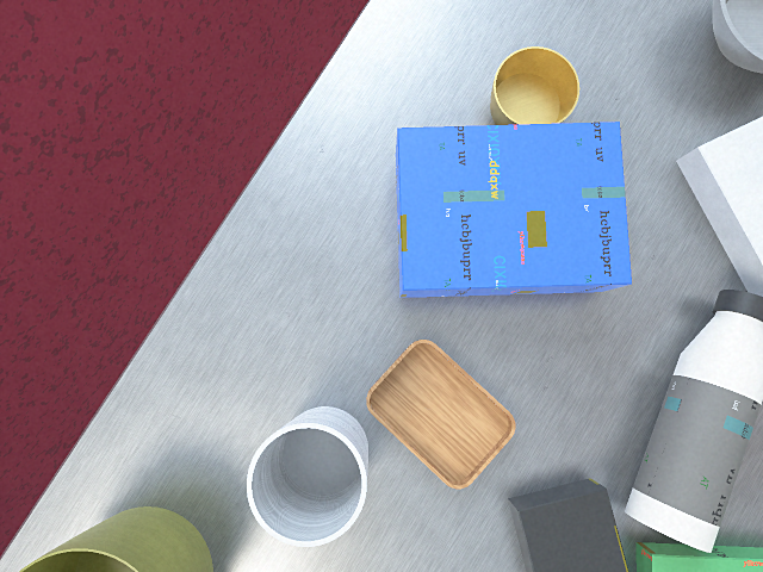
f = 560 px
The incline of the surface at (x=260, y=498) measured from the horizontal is 89 degrees.
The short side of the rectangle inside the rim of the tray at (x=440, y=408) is 2.1in.
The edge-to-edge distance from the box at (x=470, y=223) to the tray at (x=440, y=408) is 1.1in.
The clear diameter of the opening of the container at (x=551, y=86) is 2.0in.
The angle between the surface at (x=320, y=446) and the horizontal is 0 degrees.
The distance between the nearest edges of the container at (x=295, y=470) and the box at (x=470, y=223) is 3.1in.
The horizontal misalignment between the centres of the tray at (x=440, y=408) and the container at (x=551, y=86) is 8.2in.
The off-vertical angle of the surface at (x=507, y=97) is 90 degrees.
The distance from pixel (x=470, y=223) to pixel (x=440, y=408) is 4.7in.
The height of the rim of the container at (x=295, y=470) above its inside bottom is 3.2in.
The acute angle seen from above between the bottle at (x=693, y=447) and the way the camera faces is 23 degrees.
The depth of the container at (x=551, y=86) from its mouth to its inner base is 1.0in.
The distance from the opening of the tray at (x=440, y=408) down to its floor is 0.4in.
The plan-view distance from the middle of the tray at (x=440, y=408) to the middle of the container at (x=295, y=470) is 3.0in.
